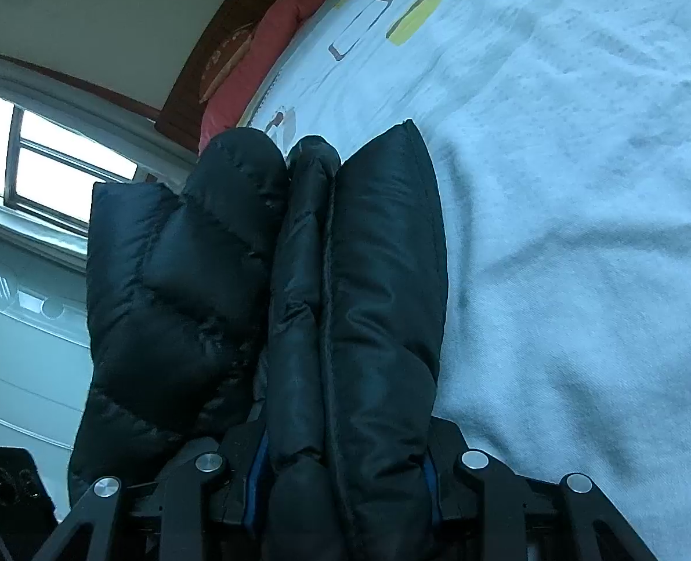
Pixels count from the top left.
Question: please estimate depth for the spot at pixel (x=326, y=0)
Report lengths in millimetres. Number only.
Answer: 906

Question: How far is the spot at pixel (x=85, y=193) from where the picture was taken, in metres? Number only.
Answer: 1.992

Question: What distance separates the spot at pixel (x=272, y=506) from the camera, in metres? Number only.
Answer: 0.076

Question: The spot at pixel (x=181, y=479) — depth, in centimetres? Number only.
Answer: 6.8

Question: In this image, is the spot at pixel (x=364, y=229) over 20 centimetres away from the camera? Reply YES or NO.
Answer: NO

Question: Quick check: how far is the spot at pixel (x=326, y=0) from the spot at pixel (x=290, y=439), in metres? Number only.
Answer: 1.260

